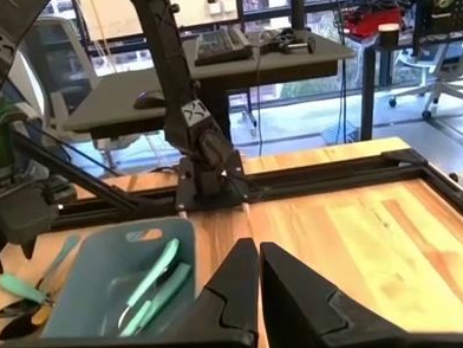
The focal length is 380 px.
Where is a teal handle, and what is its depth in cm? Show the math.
Location: (170, 249)
Edges: (131, 306), (178, 240)
Size in the image = √((178 − 131)² + (306 − 240)²) = 81 px
Real size ≈ 10.3 cm
Depth = focal length × real size ÷ size in the image = 380 × 10.3 ÷ 81 = 48.3 cm
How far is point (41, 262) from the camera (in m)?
0.59
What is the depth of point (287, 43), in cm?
106.8
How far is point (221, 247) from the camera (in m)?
0.56
